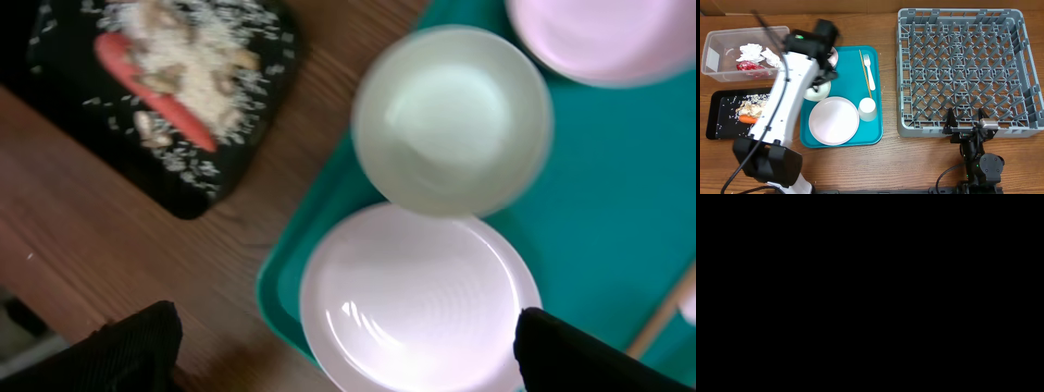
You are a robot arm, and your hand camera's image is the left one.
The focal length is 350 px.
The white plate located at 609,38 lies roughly 0.258 m from the fingertips.
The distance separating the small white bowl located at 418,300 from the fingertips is 0.211 m.
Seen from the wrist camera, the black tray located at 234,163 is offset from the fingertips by 0.100 m to the left.
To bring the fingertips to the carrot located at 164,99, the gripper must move 0.154 m to the left, 0.016 m up and 0.228 m forward.
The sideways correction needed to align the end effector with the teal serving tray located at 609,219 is 0.188 m to the right.
